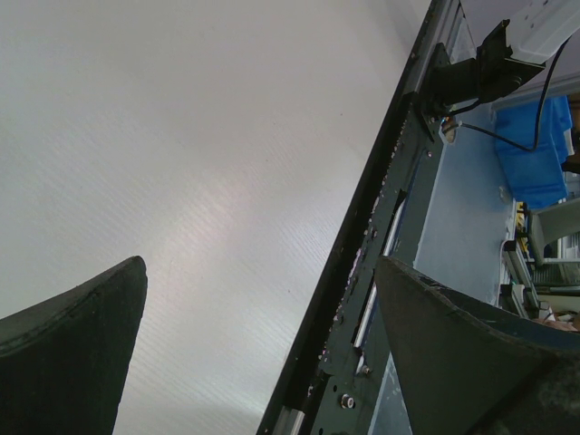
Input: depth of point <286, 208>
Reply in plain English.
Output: Roughly 0.361 metres.
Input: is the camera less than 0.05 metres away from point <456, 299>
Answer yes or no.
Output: No
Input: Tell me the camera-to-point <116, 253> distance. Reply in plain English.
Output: The camera is 0.234 metres from point <116, 253>.
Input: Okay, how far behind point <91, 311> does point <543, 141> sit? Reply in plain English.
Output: My estimate is 0.809 metres.
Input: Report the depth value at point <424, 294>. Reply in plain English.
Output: I'd estimate 0.108 metres.
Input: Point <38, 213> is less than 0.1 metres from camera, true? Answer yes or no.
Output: No
